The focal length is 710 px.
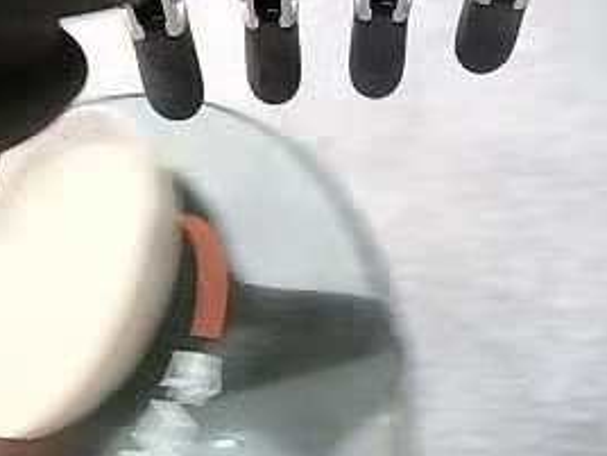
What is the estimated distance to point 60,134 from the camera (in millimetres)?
428

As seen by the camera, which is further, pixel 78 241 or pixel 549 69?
pixel 549 69

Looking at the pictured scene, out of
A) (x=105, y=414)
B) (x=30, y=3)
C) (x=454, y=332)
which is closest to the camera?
(x=30, y=3)

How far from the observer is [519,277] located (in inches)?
26.12

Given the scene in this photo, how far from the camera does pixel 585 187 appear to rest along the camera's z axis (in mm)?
662

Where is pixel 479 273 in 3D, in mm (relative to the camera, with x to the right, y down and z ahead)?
(171, 45, 687)

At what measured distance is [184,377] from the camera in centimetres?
33.0

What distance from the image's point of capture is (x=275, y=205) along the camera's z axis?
330 millimetres

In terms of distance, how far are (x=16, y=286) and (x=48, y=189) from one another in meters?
0.058

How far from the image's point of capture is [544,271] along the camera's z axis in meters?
0.654

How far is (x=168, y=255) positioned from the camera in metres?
0.351

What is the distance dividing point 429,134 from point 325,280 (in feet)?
1.652

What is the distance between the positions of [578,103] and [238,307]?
19.79 inches

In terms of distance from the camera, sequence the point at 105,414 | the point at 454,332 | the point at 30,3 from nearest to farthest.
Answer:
the point at 30,3
the point at 105,414
the point at 454,332

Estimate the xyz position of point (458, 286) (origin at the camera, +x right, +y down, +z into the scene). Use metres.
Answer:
(0.153, 0.059, 0.692)

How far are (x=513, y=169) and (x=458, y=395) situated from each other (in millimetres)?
230

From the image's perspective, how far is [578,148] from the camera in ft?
2.232

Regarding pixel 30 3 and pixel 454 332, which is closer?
pixel 30 3

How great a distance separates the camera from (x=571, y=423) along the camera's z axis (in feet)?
1.949

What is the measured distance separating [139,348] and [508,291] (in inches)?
16.48

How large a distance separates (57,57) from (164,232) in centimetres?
29.3

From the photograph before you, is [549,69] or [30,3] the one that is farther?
[549,69]

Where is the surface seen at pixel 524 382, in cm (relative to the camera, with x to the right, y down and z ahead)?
(19.7, 13.8, 62.8)
